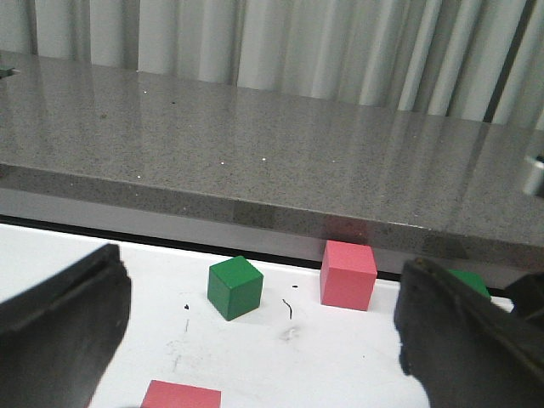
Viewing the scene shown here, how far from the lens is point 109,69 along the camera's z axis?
43.76 inches

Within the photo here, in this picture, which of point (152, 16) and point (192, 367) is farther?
point (152, 16)

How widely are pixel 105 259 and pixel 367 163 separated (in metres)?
0.685

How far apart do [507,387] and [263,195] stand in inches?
20.33

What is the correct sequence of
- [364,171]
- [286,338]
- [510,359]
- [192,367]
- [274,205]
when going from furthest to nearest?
1. [364,171]
2. [274,205]
3. [286,338]
4. [192,367]
5. [510,359]

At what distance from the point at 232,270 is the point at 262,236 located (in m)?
0.102

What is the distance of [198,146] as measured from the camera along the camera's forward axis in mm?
714

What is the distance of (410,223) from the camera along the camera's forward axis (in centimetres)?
56.3

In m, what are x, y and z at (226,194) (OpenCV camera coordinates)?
(-0.063, 0.012, 0.571)

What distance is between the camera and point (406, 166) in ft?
2.468

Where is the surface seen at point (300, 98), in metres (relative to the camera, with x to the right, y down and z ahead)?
(0.074, -0.231, 1.105)

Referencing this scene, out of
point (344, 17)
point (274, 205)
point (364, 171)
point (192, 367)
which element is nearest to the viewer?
point (192, 367)

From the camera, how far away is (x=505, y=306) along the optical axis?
22.63 inches

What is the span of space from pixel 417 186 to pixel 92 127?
559 millimetres

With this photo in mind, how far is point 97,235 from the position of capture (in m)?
0.610

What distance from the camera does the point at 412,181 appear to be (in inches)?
27.25

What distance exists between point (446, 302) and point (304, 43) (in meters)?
1.095

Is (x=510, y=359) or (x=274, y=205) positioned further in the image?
(x=274, y=205)

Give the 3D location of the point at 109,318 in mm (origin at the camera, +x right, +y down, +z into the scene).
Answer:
(-35, 29, 91)

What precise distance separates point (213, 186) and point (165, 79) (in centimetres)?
61.3

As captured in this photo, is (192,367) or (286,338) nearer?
(192,367)

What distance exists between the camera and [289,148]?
760 millimetres

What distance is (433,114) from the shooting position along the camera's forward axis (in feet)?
3.742
